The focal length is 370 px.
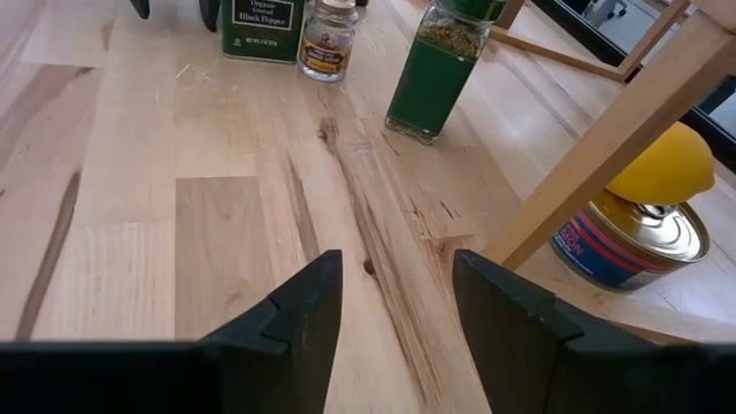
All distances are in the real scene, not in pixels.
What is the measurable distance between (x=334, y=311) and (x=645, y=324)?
0.761 ft

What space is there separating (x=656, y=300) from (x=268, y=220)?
0.827 ft

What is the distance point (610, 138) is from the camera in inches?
5.11

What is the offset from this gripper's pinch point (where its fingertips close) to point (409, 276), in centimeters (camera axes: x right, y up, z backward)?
(1.4, -2.0, -9.5)

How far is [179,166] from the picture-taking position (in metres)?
0.211

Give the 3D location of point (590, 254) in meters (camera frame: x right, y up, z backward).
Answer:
(0.137, -0.029, -0.225)

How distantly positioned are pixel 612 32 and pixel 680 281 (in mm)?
438

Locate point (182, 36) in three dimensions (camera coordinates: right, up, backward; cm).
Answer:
(-14.5, 13.5, -29.4)

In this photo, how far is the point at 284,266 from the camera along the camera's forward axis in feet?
0.619

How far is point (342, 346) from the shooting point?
170 mm

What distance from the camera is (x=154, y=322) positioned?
6.16 inches

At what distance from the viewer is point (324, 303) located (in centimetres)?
7.7

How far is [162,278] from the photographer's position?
16.9cm

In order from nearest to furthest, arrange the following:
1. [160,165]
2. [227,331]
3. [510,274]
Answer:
[227,331] < [510,274] < [160,165]

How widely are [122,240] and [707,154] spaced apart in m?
0.311

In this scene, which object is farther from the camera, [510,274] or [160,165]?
[160,165]

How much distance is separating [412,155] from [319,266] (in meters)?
0.195

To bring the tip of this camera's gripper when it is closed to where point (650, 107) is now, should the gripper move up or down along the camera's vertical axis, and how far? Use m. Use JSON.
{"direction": "up", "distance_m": 0.050}

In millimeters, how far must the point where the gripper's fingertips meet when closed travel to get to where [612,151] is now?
86

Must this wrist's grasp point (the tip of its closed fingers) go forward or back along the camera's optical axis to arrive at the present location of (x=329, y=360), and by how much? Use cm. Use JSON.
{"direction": "back", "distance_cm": 2.3}

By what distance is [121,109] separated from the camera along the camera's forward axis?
0.227 meters

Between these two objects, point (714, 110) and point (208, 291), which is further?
point (714, 110)

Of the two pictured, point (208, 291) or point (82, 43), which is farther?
point (82, 43)

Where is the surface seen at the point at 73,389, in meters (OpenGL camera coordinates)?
(-0.028, -0.018, -0.035)

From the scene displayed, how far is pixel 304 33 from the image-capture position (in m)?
0.286

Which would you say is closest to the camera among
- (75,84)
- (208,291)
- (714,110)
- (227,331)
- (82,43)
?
(227,331)

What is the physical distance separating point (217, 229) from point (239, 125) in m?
0.084
